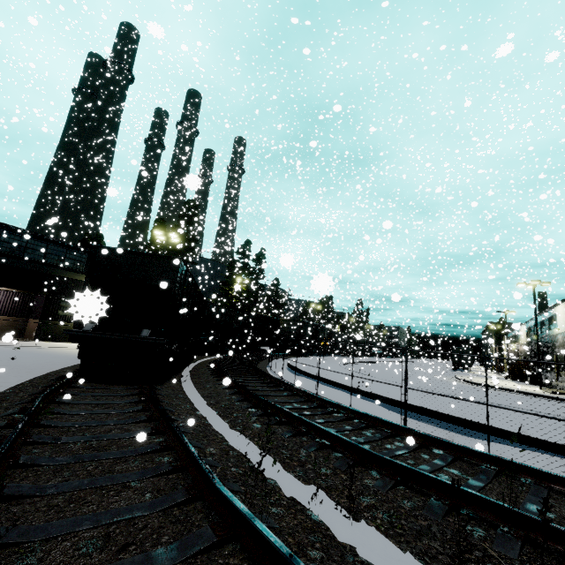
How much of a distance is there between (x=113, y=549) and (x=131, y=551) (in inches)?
6.1

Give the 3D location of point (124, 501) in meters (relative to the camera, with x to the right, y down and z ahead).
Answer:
(-1.69, 2.35, 3.02)

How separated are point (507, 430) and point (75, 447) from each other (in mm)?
11174

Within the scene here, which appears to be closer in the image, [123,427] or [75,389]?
[123,427]

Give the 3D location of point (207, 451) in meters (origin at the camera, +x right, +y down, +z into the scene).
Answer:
(-1.20, 2.71, 4.54)

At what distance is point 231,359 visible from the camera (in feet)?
70.4

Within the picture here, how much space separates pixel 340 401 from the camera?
1050 cm

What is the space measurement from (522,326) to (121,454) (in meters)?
54.8

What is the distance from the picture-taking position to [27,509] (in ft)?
8.96

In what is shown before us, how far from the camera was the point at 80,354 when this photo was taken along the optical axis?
8984 millimetres

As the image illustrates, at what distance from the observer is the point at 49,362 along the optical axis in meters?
12.2

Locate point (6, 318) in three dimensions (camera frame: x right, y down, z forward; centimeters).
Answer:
(-2036, 264, 2084)

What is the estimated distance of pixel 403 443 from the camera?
5984 mm

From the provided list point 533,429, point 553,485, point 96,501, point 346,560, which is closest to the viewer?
point 346,560

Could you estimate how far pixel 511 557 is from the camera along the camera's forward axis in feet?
9.13

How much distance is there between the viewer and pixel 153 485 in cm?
337

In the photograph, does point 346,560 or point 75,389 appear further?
point 75,389

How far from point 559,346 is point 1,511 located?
3744cm

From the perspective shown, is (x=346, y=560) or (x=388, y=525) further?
(x=388, y=525)

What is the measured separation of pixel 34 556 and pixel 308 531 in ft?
7.76

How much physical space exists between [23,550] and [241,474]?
2.34 meters

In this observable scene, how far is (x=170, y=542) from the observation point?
2.51m

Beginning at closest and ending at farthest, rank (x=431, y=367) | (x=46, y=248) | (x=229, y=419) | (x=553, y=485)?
(x=553, y=485) < (x=229, y=419) < (x=46, y=248) < (x=431, y=367)
